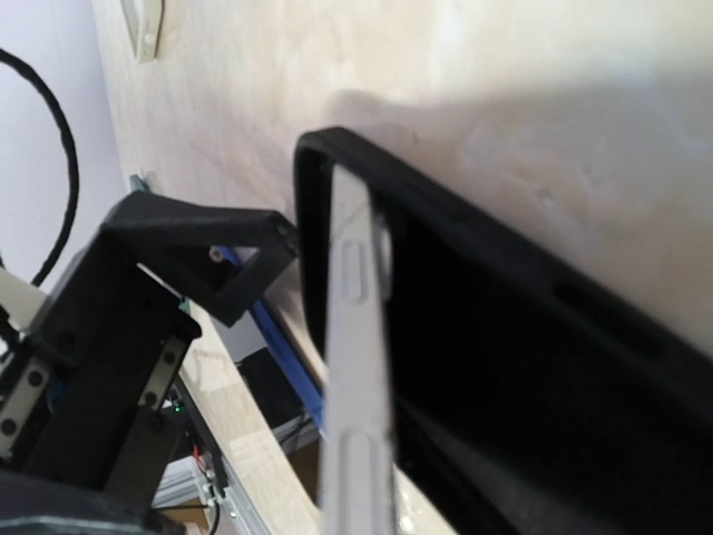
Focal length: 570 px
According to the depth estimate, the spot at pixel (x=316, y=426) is 0.215 meters from the camera.
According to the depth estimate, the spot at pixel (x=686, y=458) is 0.071 meters from the camera.
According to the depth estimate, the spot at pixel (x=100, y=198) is 0.705 meters from the camera.
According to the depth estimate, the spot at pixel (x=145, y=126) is 0.431 meters from the camera.
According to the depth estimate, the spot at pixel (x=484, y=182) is 0.106 meters from the camera.
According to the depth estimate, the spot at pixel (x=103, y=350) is 0.200 meters from the camera.
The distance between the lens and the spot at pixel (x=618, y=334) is 0.075 meters.
